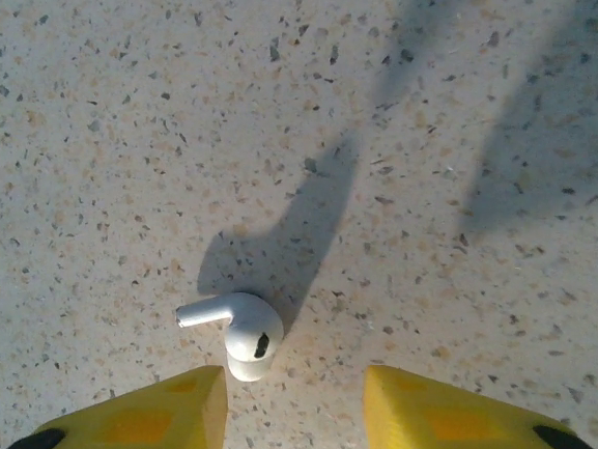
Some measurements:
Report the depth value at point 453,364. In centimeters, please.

10.1 cm

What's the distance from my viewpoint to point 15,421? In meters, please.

0.146 m

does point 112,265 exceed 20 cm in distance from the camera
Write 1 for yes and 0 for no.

0

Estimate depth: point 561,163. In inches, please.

3.6 in

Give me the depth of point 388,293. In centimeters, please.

10.4 cm

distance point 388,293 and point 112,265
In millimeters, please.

86 mm

